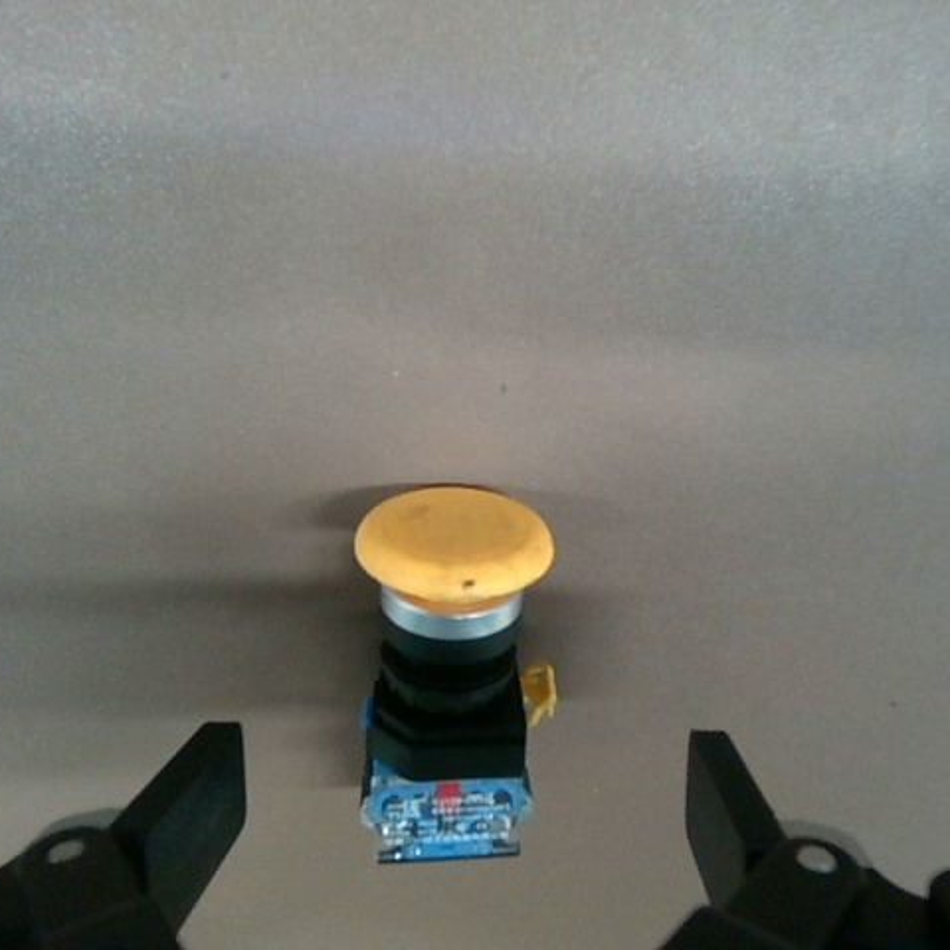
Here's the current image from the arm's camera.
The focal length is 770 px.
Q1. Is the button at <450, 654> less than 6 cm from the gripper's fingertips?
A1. yes

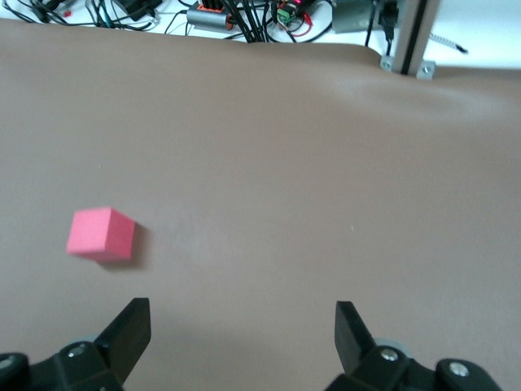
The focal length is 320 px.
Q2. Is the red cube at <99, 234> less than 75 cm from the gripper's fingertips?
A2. yes

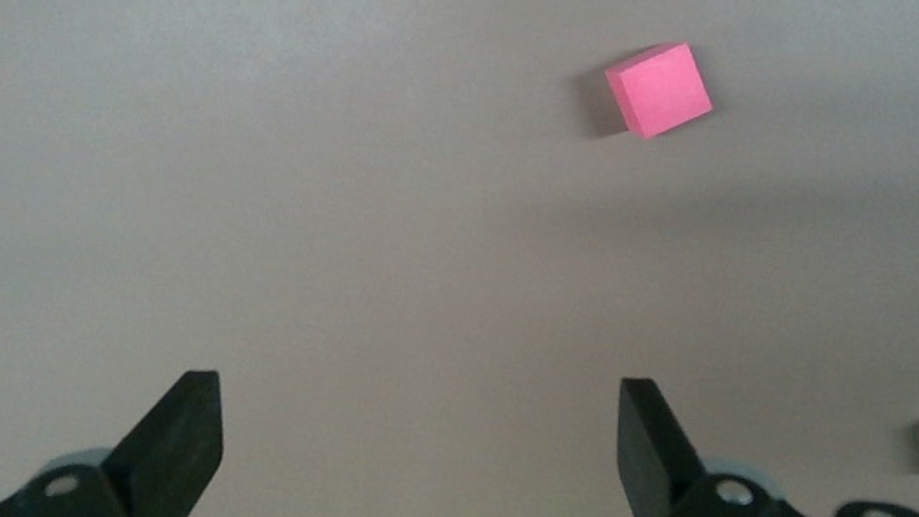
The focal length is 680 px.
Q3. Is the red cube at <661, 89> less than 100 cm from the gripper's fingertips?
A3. yes

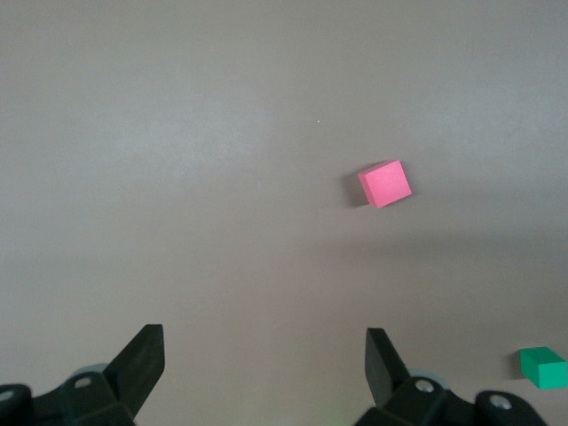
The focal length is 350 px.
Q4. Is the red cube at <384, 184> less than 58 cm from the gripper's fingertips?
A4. yes

